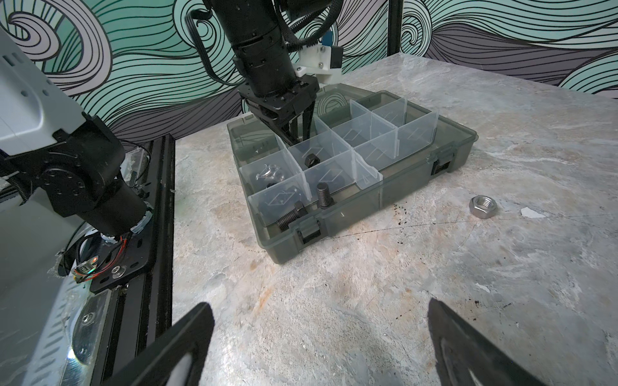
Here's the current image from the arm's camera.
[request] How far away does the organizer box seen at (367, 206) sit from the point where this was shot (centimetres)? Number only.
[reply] 26.4
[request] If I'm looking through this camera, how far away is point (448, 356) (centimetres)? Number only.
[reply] 7.9
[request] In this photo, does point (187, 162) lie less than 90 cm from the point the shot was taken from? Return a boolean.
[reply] true
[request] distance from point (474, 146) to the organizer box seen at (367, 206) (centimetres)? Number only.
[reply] 21.1
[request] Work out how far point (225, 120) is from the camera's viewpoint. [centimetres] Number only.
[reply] 61.4
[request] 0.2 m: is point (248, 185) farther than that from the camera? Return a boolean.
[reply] true
